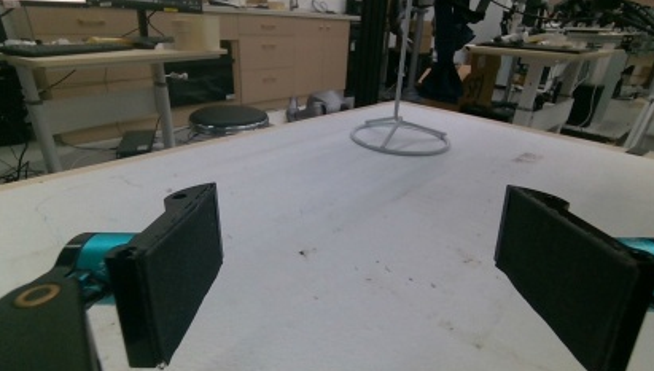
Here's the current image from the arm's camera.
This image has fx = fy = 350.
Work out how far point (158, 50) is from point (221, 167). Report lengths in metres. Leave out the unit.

1.348

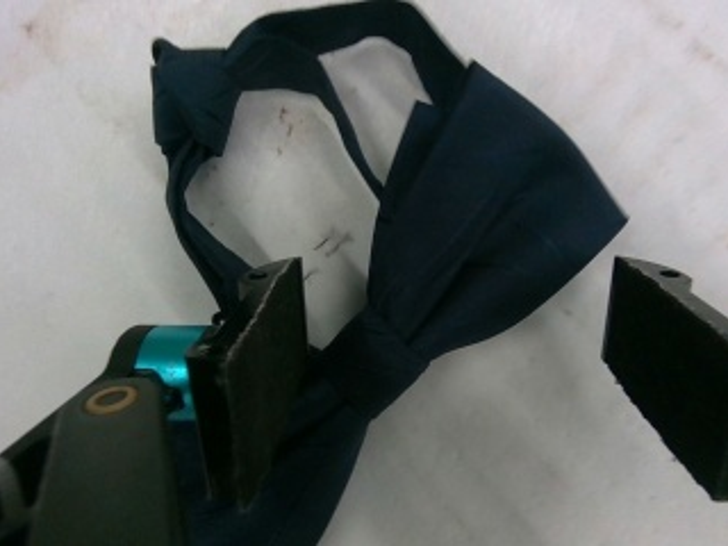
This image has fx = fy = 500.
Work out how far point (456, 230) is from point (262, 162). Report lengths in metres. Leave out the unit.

0.058

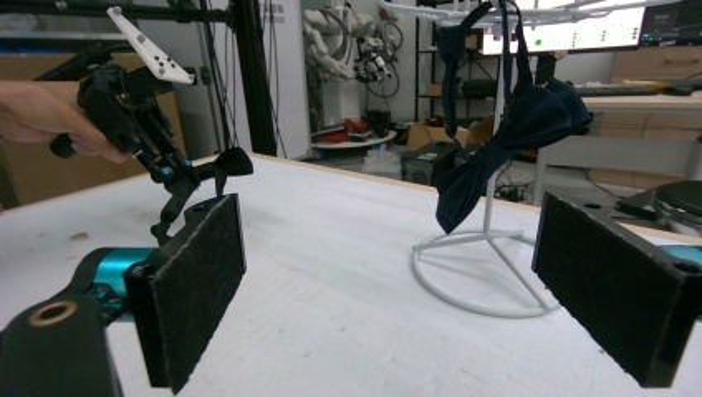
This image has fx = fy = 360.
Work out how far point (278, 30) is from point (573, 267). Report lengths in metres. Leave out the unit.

2.606

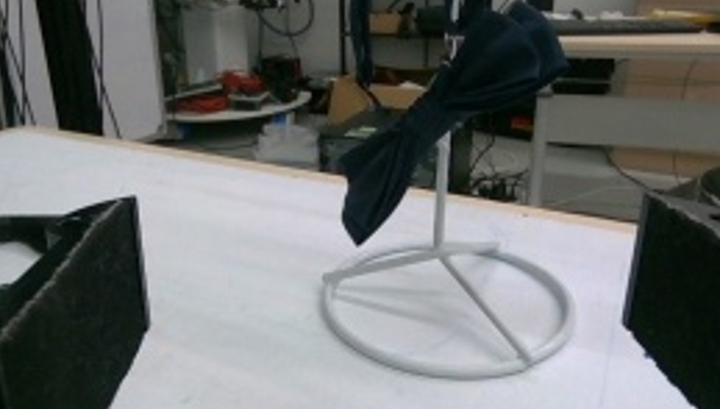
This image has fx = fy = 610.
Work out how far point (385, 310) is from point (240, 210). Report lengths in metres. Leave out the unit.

0.178

